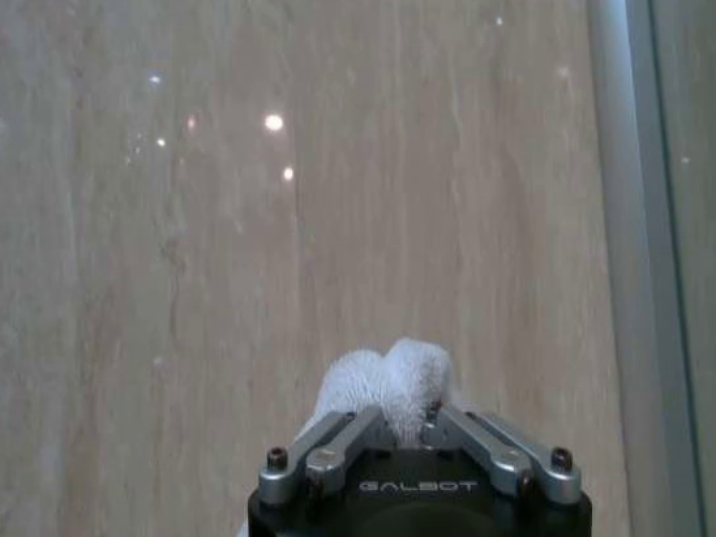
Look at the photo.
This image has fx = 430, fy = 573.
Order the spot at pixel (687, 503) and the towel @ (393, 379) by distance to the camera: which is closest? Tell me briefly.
Looks like the towel @ (393, 379).
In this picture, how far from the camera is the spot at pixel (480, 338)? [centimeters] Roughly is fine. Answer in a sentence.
The spot at pixel (480, 338) sits about 38 centimetres away.
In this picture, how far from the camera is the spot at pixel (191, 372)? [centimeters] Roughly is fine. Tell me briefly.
37 centimetres, roughly.
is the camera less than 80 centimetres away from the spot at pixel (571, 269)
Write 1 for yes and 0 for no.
1
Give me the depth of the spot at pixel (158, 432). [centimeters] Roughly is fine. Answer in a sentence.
Its depth is about 36 centimetres.
